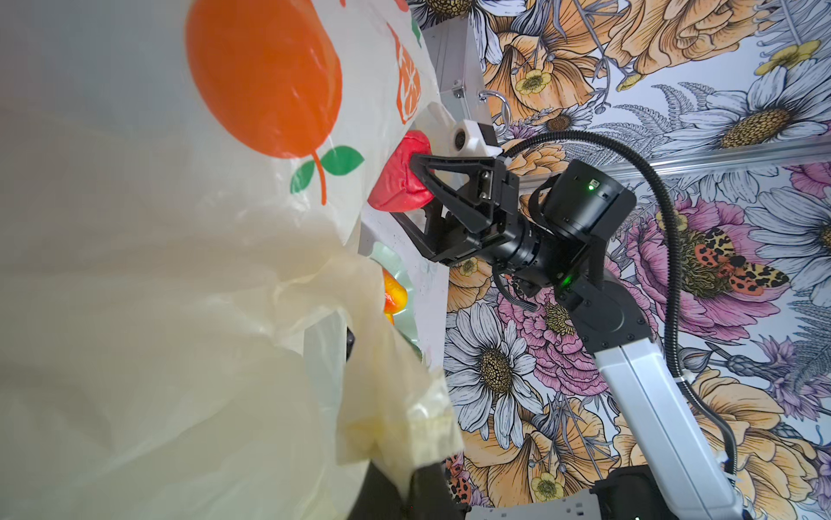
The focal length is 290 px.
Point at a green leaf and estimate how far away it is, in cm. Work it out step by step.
Position in the image: (342, 159)
Endpoints: (328, 171), (354, 149)
Apparent size = sqrt((354 - 328)^2 + (171 - 149)^2) = 34 px
Real size ≈ 1.6 cm
Depth = focal length * real size / apparent size = 290 * 1.6 / 34 = 13.6 cm
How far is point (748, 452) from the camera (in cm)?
57.0
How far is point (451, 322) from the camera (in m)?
0.888
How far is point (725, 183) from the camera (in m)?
0.714
